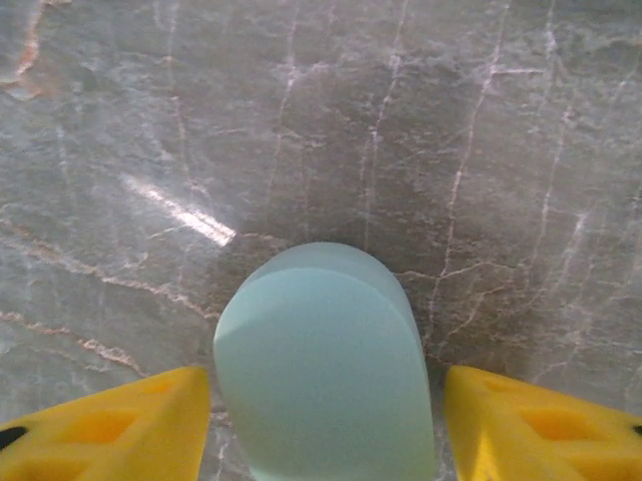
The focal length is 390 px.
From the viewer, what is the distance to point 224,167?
0.090m

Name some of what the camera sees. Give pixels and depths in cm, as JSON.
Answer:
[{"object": "pale teal charging case", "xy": [323, 371], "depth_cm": 7.3}]

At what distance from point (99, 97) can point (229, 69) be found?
0.032 metres

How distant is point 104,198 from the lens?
9.7 centimetres

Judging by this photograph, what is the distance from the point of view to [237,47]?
0.082 meters

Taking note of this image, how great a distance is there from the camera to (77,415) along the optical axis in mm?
69

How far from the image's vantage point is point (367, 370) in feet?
0.237

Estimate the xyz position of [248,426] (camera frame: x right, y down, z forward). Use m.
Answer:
(-0.016, 0.039, 0.079)

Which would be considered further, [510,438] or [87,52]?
[87,52]

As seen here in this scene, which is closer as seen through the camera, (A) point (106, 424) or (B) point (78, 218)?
(A) point (106, 424)

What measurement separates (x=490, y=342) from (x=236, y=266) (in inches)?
2.49

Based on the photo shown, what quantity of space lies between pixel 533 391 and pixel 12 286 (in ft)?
0.440

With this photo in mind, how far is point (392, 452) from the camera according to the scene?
0.076m

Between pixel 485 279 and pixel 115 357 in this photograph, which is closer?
pixel 485 279

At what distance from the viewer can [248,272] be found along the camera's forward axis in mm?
96

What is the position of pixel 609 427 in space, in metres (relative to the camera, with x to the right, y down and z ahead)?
(0.046, 0.031, 0.063)

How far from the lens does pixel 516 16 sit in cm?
7.3

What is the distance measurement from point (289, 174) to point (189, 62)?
32 millimetres
